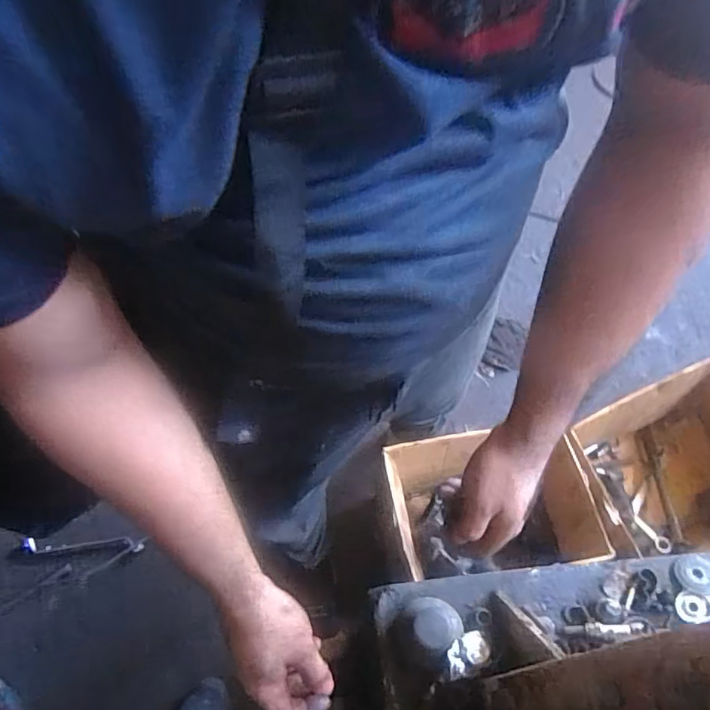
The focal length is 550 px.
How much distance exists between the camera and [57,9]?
0.168 metres

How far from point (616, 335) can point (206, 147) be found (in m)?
0.292

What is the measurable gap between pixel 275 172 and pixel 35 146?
95mm

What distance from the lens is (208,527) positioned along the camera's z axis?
386mm

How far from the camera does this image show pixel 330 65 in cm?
22.9

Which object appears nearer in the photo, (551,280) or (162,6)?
(162,6)

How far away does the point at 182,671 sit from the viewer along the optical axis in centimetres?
106.2

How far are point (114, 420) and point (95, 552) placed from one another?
962 millimetres

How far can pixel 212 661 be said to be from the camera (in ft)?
3.533

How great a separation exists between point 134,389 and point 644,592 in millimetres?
595

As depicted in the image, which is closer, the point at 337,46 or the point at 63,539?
the point at 337,46

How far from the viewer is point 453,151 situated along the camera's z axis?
0.944 feet

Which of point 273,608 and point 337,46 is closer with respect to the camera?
point 337,46

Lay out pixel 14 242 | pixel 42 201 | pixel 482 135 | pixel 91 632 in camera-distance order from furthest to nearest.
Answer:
pixel 91 632
pixel 482 135
pixel 14 242
pixel 42 201

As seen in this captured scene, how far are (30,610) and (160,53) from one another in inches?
50.28

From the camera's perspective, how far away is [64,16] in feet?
0.555

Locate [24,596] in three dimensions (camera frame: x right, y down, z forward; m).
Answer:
(-0.719, 0.524, 1.093)

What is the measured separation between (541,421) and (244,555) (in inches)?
9.83

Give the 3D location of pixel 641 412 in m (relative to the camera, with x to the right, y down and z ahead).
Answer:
(0.636, 0.140, 1.255)

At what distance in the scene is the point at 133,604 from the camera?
44.47 inches

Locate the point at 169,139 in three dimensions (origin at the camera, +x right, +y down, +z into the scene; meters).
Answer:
(-0.064, -0.071, 0.203)

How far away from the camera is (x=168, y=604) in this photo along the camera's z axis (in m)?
1.142

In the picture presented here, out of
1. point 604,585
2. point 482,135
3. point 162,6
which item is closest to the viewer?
point 162,6
